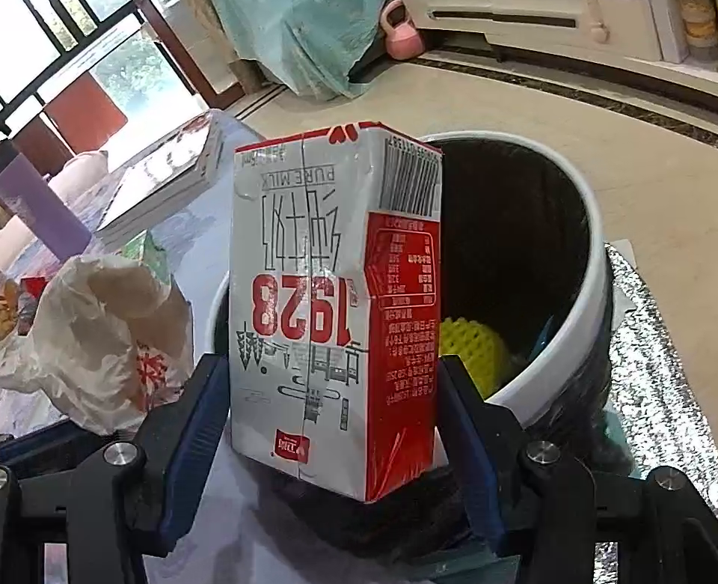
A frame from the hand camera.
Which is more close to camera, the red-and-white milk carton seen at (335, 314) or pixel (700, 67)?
the red-and-white milk carton seen at (335, 314)
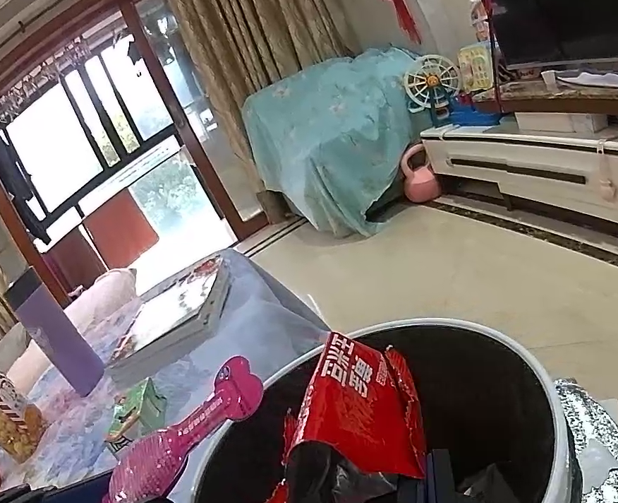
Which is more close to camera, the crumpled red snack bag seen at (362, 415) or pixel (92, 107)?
the crumpled red snack bag seen at (362, 415)
